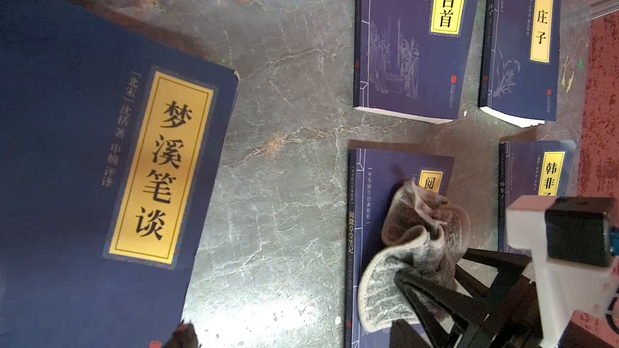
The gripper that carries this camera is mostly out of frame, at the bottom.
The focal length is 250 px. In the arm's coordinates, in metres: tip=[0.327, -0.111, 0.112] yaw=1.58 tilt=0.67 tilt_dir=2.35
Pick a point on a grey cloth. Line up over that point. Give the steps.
Grey cloth: at (426, 227)
Going straight down, the gripper lands at: (226, 262)
Gap right in the picture: about 0.182 m
Gap up in the picture: about 0.013 m
Picture right, in the arm's axes = (cos(yaw), sin(yaw)) = (cos(1.58), sin(1.58)) = (-0.009, 1.000)
Picture up, in the arm's axes = (-sin(yaw), cos(yaw)) = (-1.000, -0.009)
Move = gap right * picture right + gap up * picture up = 0.182 * (-0.009, 1.000) + 0.013 * (-1.000, -0.009) = (-0.015, 0.182) m
Goal = tip + move = (0.327, -0.111) + (-0.015, 0.182) = (0.312, 0.071) m
Length of the move = sqrt((-0.015)^2 + 0.182^2) = 0.183 m
Lined up to begin with (within 0.02 m)? 0.183 >= 0.02, so no
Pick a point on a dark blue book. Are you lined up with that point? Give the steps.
Dark blue book: at (413, 7)
Going straight down, the gripper lands at: (226, 262)
Gap right in the picture: about 0.178 m
Gap up in the picture: about 0.213 m
Picture right, in the arm's axes = (cos(yaw), sin(yaw)) = (cos(1.58), sin(1.58)) = (-0.009, 1.000)
Picture up, in the arm's axes = (-sin(yaw), cos(yaw)) = (-1.000, -0.009)
Move = gap right * picture right + gap up * picture up = 0.178 * (-0.009, 1.000) + 0.213 * (-1.000, -0.009) = (-0.215, 0.176) m
Goal = tip + move = (0.327, -0.111) + (-0.215, 0.176) = (0.112, 0.065) m
Length of the move = sqrt((-0.215)^2 + 0.176^2) = 0.278 m
Lined up (within 0.02 m)? 0.278 >= 0.02, so no
